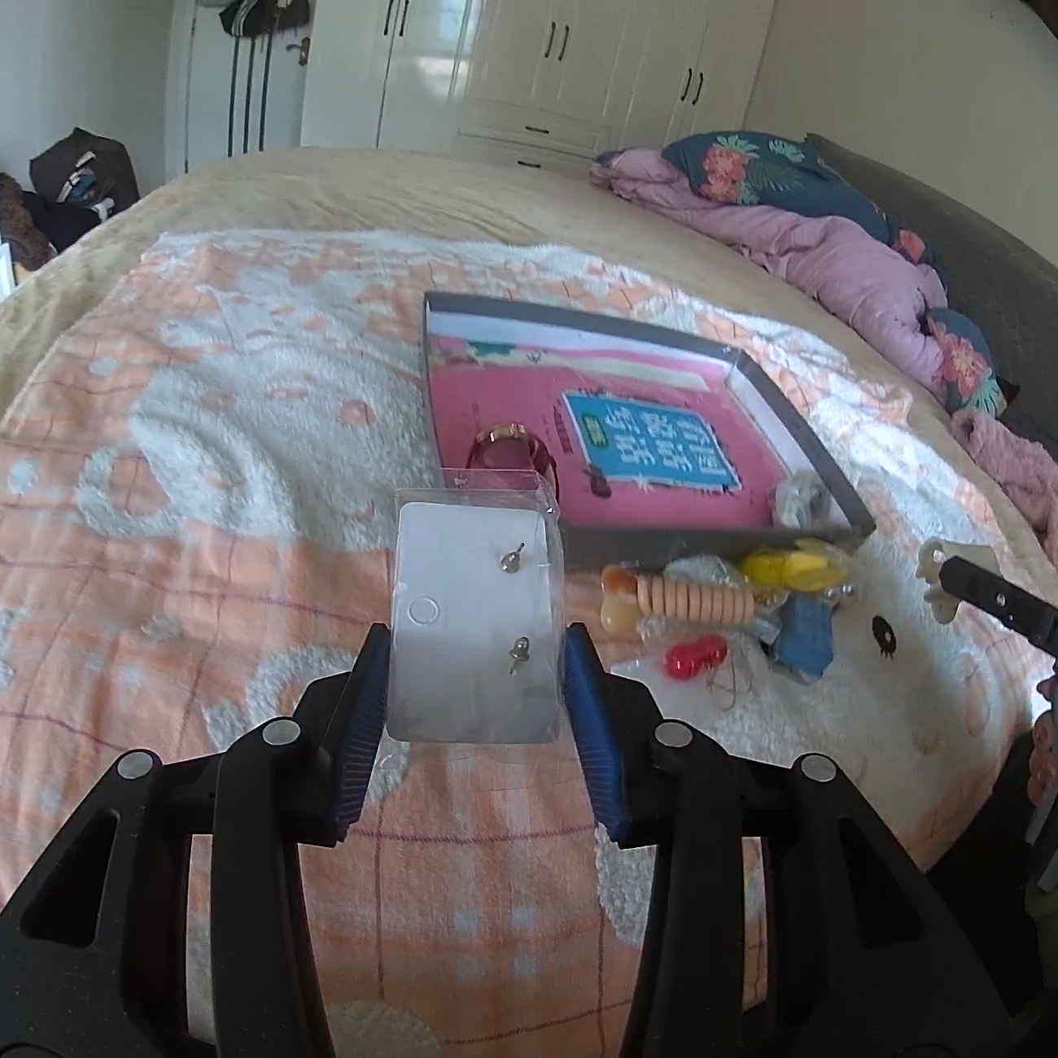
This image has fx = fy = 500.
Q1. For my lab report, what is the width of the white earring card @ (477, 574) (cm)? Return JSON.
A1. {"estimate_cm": 4.0}

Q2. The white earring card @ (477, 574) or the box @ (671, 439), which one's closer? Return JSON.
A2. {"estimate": "white earring card"}

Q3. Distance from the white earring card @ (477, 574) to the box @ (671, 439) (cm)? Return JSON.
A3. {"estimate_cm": 26.6}

